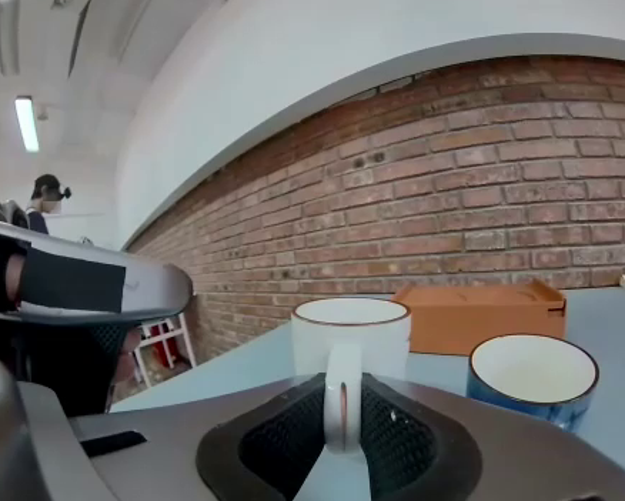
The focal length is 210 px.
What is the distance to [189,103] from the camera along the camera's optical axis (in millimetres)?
1163

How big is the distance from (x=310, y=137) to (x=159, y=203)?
138.6cm

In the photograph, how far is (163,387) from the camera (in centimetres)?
26.2

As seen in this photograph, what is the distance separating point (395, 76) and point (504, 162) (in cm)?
39.3

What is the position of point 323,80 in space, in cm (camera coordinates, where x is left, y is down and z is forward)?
(-2.0, -52.7, 58.3)

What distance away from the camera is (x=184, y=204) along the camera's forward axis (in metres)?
1.486

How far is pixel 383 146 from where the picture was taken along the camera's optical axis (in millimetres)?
623

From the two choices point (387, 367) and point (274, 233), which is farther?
point (274, 233)

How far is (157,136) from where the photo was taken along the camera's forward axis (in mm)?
1563

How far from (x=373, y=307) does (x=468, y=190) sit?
0.547 m

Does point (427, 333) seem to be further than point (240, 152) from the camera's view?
No

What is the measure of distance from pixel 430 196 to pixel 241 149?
0.810 m

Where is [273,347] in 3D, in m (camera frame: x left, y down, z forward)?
(0.076, 0.179, 0.376)

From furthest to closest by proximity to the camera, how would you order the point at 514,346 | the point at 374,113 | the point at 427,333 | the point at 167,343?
the point at 167,343, the point at 374,113, the point at 427,333, the point at 514,346

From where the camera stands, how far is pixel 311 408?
8.1 cm

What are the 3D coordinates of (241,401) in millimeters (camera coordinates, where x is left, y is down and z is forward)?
(31, 61, 75)

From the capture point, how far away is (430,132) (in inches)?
21.02

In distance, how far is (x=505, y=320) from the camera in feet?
0.634

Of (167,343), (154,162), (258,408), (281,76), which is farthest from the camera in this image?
(167,343)

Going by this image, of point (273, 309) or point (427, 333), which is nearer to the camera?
point (427, 333)

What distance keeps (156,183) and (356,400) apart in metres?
2.054

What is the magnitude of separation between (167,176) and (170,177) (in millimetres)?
71

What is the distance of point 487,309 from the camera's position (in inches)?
8.20
